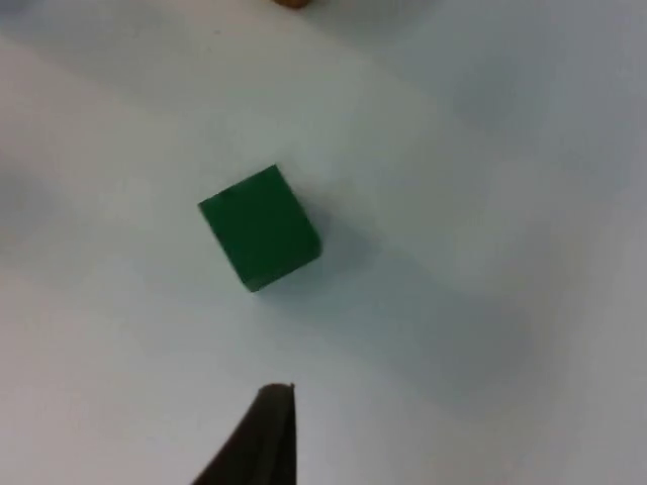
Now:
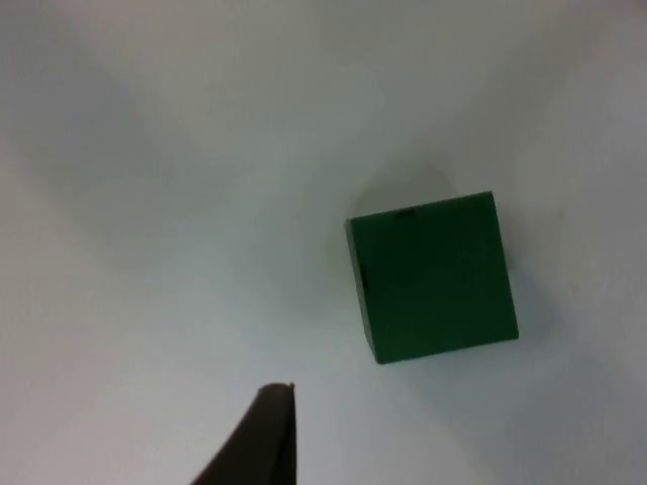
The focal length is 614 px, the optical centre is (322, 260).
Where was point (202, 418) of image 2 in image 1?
[164, 373]
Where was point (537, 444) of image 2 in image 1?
[393, 323]
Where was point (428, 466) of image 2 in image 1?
[326, 359]
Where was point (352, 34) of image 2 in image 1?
[197, 105]
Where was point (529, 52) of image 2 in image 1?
[308, 85]
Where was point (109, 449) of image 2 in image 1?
[105, 413]
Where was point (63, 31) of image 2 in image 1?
[14, 153]
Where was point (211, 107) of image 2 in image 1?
[120, 171]
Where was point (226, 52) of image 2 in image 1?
[121, 136]
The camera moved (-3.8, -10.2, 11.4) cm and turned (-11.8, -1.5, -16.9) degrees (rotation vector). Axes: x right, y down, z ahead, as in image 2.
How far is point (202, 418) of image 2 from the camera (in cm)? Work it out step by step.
Match in image 1: (164, 373)
Lens distortion: small
With the camera's turn undone = (164, 373) rotated by (11.8, 1.5, 16.9) degrees = (175, 199)
Parallax in y = 199 - 418 = -219 px
Pixels from centre = 199 - 260 = -61 px
Depth = (focal length * move down - pixels from centre * move ahead) / parallax = (614 * (-10.2) - (-61) * 11.4) / (-219) = (-6262.8 - (-695.4)) / (-219) = -5567.4 / (-219) = 25.4 cm
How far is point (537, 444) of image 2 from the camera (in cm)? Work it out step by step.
Match in image 1: (393, 323)
Lens distortion: small
With the camera's turn undone = (393, 323) rotated by (11.8, 1.5, 16.9) degrees = (406, 218)
Parallax in y = 218 - 444 = -226 px
Pixels from centre = 218 - 260 = -42 px
Depth = (focal length * move down - pixels from centre * move ahead) / parallax = (614 * (-10.2) - (-42) * 11.4) / (-226) = (-6262.8 - (-478.8)) / (-226) = -5784 / (-226) = 25.6 cm
